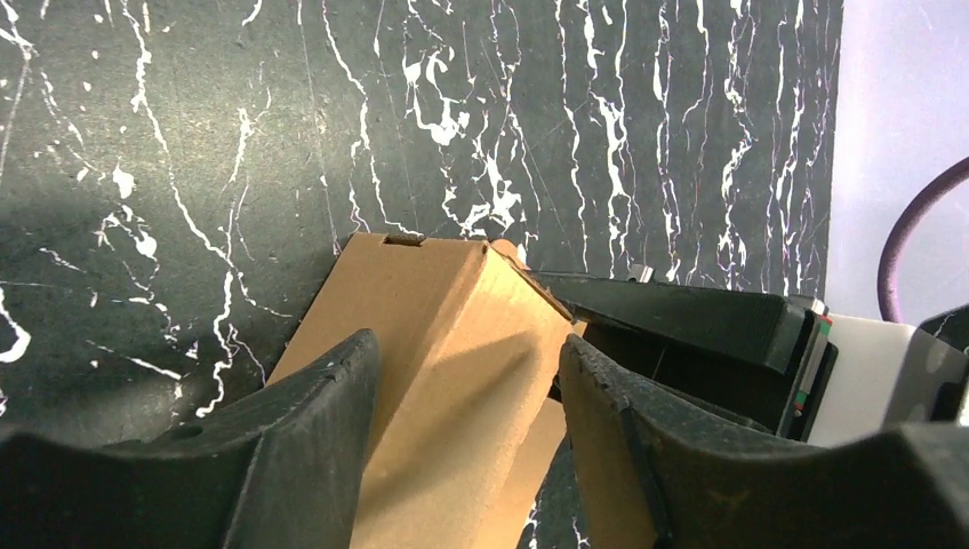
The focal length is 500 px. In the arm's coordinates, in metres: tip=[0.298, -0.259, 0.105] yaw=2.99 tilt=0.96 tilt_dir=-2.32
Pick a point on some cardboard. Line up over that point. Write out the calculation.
Cardboard: pixel (469, 326)
Spot straight below the gripper: (467, 338)
Error right in the picture ≈ -0.003 m
Error up in the picture ≈ 0.005 m
Picture right, in the arm's axes = (cos(yaw), sin(yaw)) = (cos(2.99), sin(2.99)) = (-0.989, 0.151)
Picture up, in the arm's axes = (-sin(yaw), cos(yaw)) = (-0.151, -0.989)
Move = error right · picture right + error up · picture up = -0.003 · (-0.989, 0.151) + 0.005 · (-0.151, -0.989) = (0.002, -0.005) m
New position = tip + move = (0.298, -0.259) + (0.002, -0.005) = (0.300, -0.264) m
Distance to move = √(0.002² + (-0.005)²) = 0.005 m
Lined up before moving (within 0.02 m)? 0.005 < 0.02, so yes
